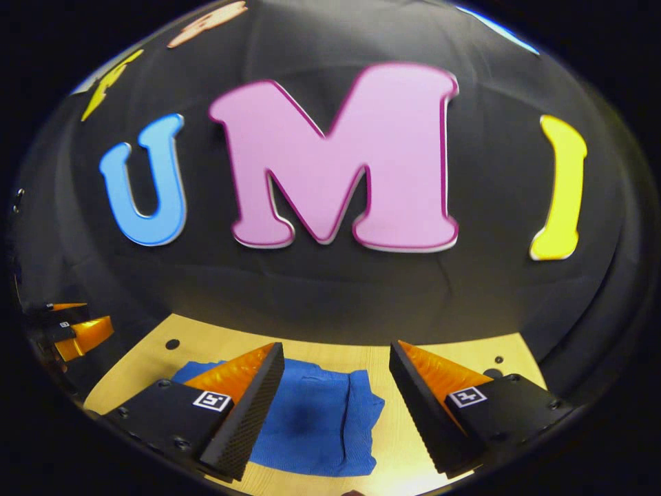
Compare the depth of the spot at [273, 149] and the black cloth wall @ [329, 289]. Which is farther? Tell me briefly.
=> Probably the black cloth wall @ [329, 289].
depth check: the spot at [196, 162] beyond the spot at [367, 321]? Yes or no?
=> No.
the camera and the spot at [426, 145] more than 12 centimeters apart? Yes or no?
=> Yes.
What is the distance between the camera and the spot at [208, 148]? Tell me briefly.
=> The depth is 26.6 centimeters.
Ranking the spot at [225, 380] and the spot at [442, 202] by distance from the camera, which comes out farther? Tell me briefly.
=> The farther one is the spot at [442, 202].
